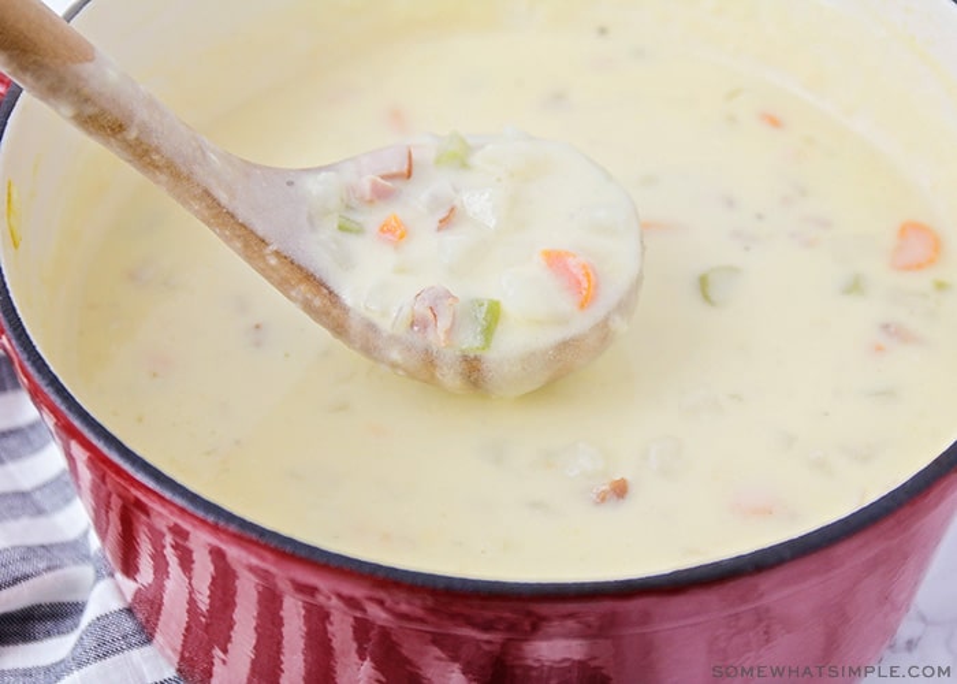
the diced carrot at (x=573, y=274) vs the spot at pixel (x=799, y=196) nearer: The diced carrot at (x=573, y=274)
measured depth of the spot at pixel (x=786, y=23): 54.3 centimeters
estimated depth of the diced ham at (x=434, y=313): 41.9 centimeters
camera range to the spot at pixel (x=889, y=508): 34.7 centimeters
